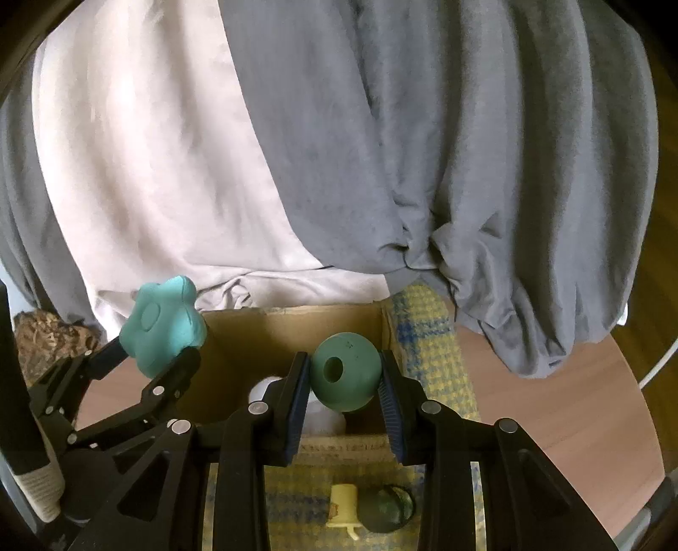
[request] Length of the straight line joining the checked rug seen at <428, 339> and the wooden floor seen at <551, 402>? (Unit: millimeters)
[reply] 256
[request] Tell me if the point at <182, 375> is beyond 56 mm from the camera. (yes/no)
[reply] yes
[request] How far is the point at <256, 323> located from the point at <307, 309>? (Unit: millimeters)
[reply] 69
